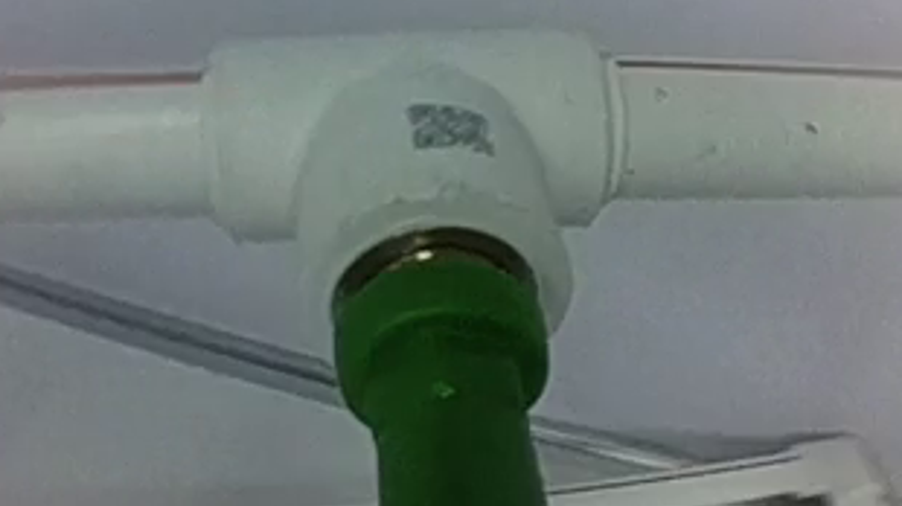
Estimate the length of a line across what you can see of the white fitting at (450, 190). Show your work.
True span ≈ 3.5 cm
Endpoints: (301, 179), (547, 198)
Span in the image = √((547 - 301)² + (198 - 179)²) = 247 px
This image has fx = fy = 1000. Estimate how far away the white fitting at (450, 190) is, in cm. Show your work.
Depth = focal length · true span / span in the image = 1000 · 3.5 / 247 = 14.2 cm
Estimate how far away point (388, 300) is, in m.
0.12
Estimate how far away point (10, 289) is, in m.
0.68
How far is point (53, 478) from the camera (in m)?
0.55
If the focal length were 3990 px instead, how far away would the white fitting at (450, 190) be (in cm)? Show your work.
Depth = focal length · true span / span in the image = 3990 · 3.5 / 247 = 56.5 cm
